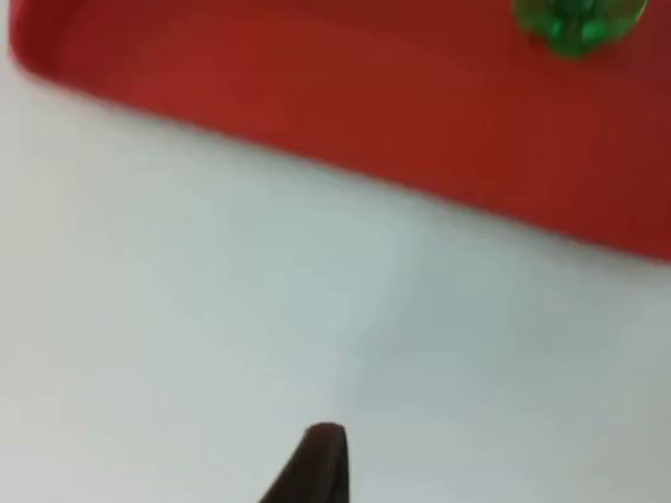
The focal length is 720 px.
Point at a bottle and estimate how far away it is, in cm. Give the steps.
Location: (579, 8)
Endpoints: (514, 12), (643, 12)
Apparent size = 643 - 514 = 129 px
Actual size: about 5.8 cm
Distance from the camera = focal length * actual size / apparent size = 720 * 5.8 / 129 = 32.4 cm
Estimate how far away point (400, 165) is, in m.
0.339
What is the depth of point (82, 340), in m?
0.324
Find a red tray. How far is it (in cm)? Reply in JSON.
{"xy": [400, 75], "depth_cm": 35.7}
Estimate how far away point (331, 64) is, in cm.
36.1
